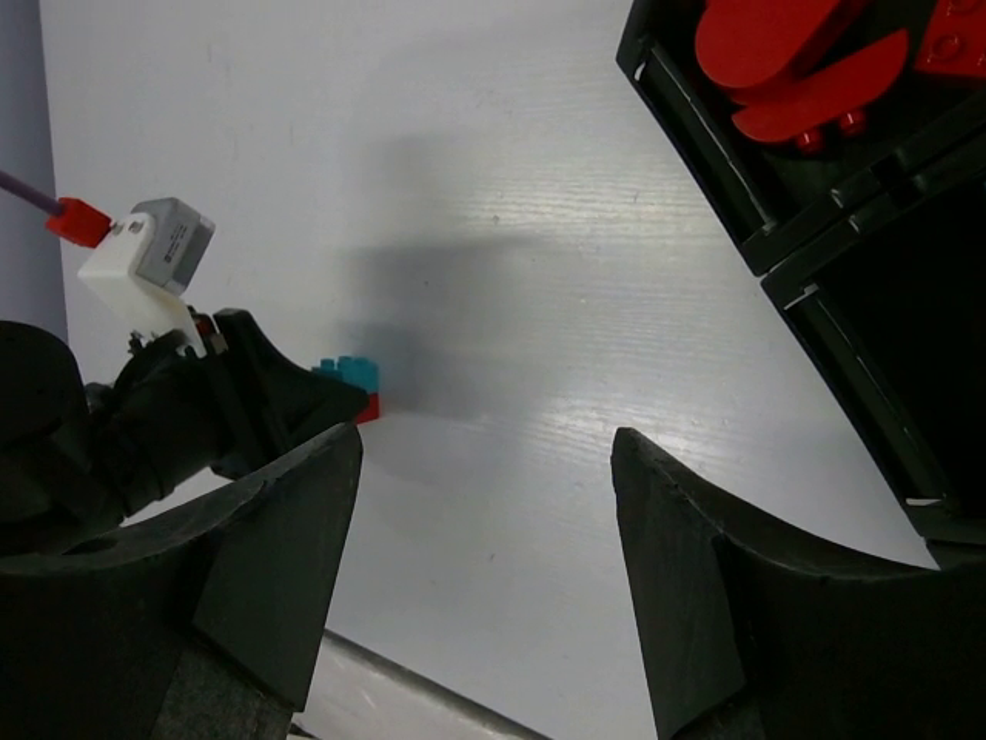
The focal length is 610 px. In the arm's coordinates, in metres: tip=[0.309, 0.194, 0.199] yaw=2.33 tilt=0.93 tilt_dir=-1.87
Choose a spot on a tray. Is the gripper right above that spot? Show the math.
Tray: at (909, 341)
Spot straight below the gripper: (698, 372)
Gap right in the image ≈ 0.087 m
Gap up in the image ≈ 0.019 m
Image right, in the arm's axes = (cos(yaw), sin(yaw)) = (cos(2.33), sin(2.33)) = (-0.688, 0.725)
Image up, in the arm's axes = (-sin(yaw), cos(yaw)) = (-0.725, -0.688)
Move = gap right × image right + gap up × image up = 0.087 × (-0.688, 0.725) + 0.019 × (-0.725, -0.688) = (-0.074, 0.050) m
New position = tip + move = (0.309, 0.194) + (-0.074, 0.050) = (0.235, 0.244) m
Distance to move = √((-0.074)² + 0.050²) = 0.089 m
Lined up (within 0.02 m)? 0.089 ≥ 0.02, so no
